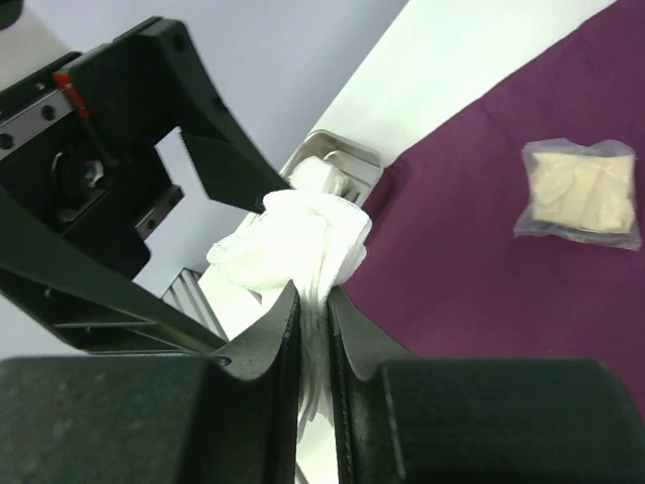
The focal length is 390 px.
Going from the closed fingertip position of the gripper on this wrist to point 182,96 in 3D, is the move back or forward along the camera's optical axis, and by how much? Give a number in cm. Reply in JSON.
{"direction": "forward", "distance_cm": 3.8}

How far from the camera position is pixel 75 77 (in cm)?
15.4

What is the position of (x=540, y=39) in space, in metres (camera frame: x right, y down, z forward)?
(0.253, -0.228, 0.438)

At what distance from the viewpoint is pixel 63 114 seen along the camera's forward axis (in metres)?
0.161

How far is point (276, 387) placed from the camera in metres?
0.068

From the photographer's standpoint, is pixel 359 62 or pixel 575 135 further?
pixel 359 62

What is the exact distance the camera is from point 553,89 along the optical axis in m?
0.406

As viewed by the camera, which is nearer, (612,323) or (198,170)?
(198,170)

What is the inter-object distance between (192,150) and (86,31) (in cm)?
35.9

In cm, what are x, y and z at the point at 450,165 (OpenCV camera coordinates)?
(15.4, -8.6, 45.2)

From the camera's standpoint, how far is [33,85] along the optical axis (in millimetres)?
152

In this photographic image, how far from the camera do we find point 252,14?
53.1cm

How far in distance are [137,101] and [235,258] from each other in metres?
0.098

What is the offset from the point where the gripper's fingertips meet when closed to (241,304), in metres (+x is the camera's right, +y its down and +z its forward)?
(-0.115, 0.076, 0.444)

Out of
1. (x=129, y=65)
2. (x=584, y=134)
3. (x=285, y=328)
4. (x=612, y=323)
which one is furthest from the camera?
(x=584, y=134)

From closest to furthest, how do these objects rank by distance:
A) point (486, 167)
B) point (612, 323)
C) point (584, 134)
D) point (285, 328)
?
point (285, 328) → point (612, 323) → point (584, 134) → point (486, 167)

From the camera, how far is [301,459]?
445mm

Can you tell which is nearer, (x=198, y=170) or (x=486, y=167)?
(x=198, y=170)

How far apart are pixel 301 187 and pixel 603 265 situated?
35.1 centimetres

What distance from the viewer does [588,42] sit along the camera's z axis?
0.400m

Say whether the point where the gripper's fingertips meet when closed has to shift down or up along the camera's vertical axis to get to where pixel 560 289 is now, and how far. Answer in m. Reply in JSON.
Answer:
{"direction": "down", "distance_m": 0.024}

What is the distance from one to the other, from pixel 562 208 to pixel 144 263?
342mm

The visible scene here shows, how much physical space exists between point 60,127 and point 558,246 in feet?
1.274

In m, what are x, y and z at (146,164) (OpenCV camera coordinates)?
(-0.093, -0.041, 0.210)

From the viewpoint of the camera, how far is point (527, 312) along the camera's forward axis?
1.167 ft

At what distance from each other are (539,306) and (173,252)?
559mm

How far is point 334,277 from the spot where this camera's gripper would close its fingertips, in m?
0.029
